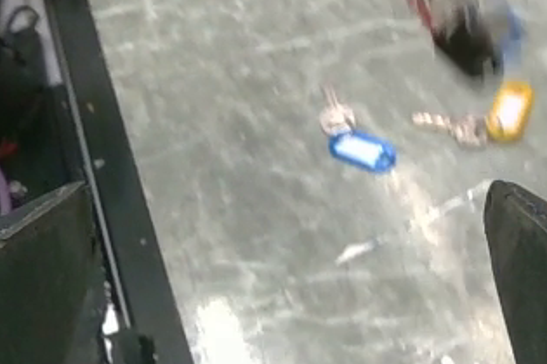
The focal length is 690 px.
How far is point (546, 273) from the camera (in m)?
0.112
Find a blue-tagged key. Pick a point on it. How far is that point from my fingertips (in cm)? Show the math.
Where the fingertips would meet: pixel (286, 197), depth ≈ 14.9 cm
Blue-tagged key: pixel (360, 151), depth ≈ 46.2 cm
Forward = object depth − fingertip depth = 46.2 − 14.9 = 31.3 cm
Right of the fingertips ≈ 3.8 cm
Down from the fingertips ≈ 0.8 cm
Distance = √(forward² + right² + down²) = √(31.3² + 3.8² + 0.8²) = 31.5 cm
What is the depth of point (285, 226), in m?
0.444
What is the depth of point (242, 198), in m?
0.466
